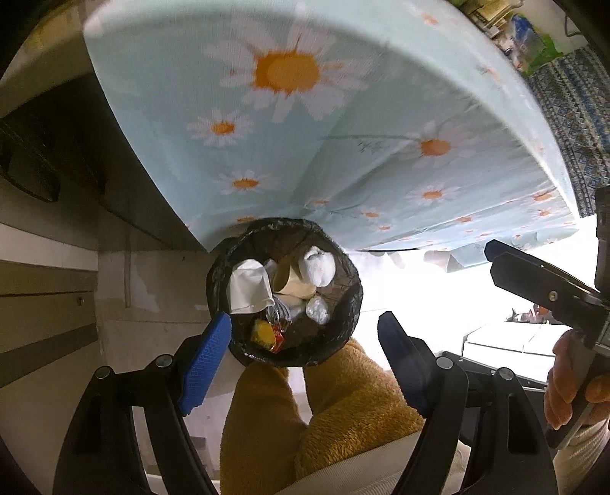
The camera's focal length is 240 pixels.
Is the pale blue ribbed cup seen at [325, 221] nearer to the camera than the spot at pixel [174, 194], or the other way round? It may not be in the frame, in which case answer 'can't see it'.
can't see it
Estimate how far from the lens the daisy tablecloth seen at [343, 133] is. (Unit: millimeters) No need to be exact. It may not be in the frame, in which case answer 'can't see it'.
122 mm
what is distance of the spot at pixel [429, 180] to the camera
(Unit: millimeters) No need to be exact.
178 mm
